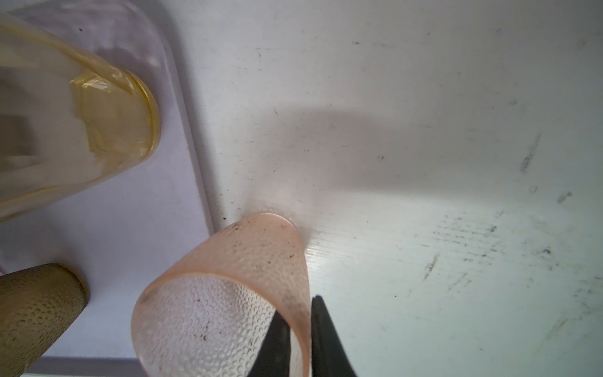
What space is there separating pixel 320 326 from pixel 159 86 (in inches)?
5.96

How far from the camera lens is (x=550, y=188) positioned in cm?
12.5

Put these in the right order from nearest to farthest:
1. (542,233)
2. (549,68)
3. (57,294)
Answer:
(549,68)
(542,233)
(57,294)

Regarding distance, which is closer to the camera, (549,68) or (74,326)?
(549,68)

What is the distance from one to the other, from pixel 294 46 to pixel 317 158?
6.1 centimetres

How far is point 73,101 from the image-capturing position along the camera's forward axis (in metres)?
0.085

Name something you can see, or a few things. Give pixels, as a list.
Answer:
- peach tumbler [228, 293]

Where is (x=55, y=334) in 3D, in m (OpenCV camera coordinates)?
(-0.184, 0.105, 0.158)

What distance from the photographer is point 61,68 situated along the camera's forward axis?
83 mm

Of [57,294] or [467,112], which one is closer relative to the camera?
[467,112]

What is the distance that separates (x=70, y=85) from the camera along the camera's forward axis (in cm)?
8.5

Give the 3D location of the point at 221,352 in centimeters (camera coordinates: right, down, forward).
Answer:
(-4.0, 7.9, 10.6)

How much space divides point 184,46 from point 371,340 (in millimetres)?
233

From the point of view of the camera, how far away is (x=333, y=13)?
0.376 ft

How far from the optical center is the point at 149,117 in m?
0.128

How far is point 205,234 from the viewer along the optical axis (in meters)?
0.154

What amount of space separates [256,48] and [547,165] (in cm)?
18.0

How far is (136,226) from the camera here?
0.160m
